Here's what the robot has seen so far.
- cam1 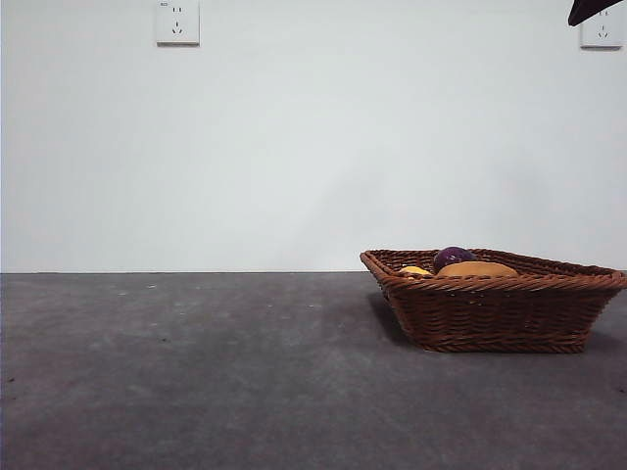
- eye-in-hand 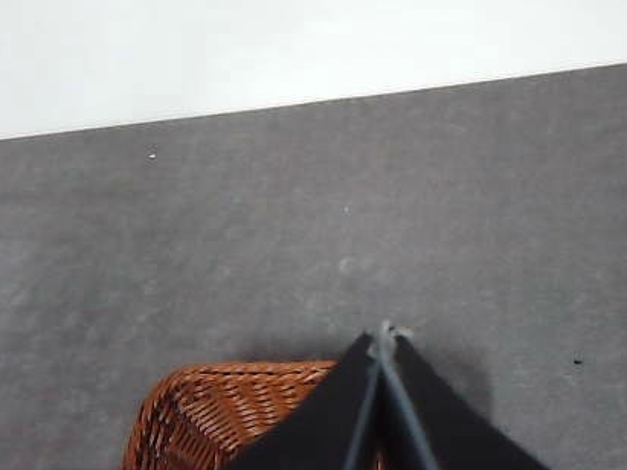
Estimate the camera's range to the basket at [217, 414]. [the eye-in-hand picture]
43.7 cm
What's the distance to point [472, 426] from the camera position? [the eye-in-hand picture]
9.1 cm
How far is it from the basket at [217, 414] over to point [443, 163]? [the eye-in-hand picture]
27.3 cm
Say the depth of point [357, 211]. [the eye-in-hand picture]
56.5 cm
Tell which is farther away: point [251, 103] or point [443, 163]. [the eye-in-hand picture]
point [251, 103]
